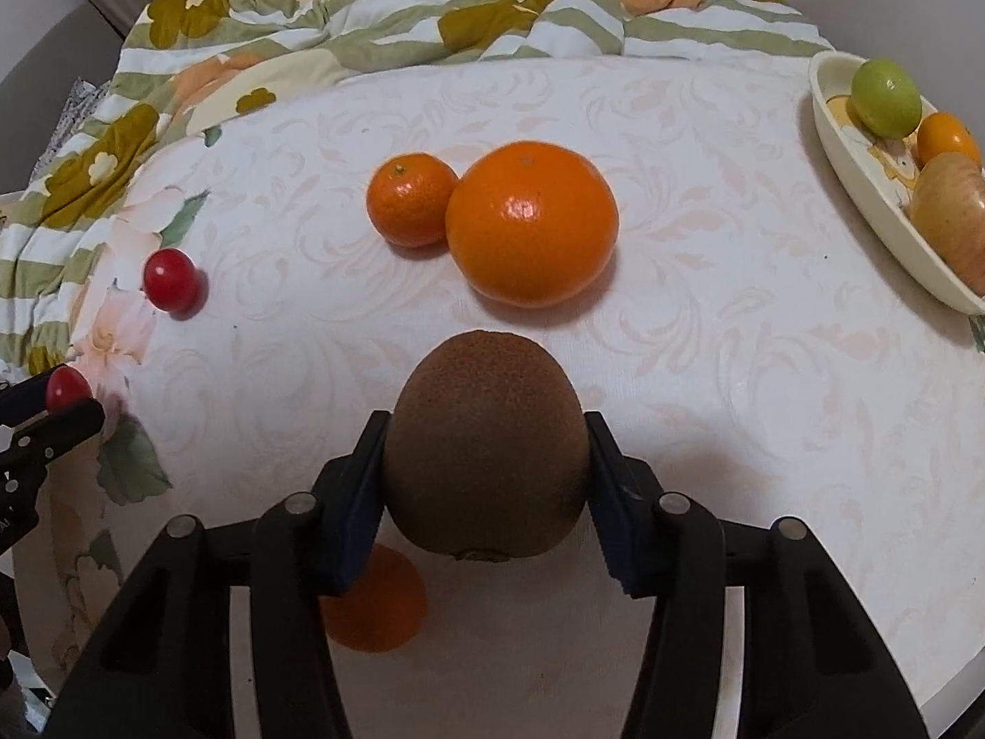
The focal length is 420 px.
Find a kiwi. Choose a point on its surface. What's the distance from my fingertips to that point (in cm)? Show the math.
Where the fingertips would meet: at (487, 433), depth ≈ 12.9 cm
Kiwi: at (488, 437), depth ≈ 8.7 cm
Forward = object depth − fingertip depth = 8.7 − 12.9 = -4.2 cm
Right of the fingertips ≈ 0.0 cm
Down from the fingertips ≈ -1.1 cm
Distance = √(forward² + right² + down²) = √((-4.2)² + 0.0² + (-1.1)²) = 4.3 cm
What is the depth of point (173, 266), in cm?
15.6
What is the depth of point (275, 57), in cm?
59.3
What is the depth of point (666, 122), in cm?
18.1
